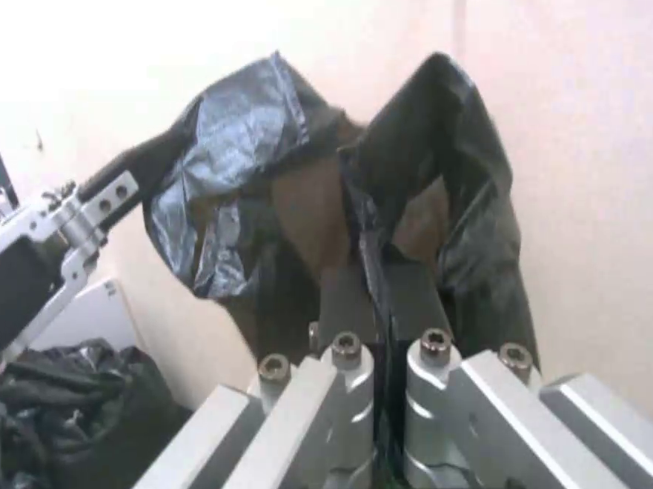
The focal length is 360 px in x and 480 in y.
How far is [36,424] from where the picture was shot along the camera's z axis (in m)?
0.940

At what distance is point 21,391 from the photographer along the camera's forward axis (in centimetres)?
93.1

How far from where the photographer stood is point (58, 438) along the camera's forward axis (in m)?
0.929

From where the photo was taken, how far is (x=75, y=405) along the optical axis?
36.70 inches

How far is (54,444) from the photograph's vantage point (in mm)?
929
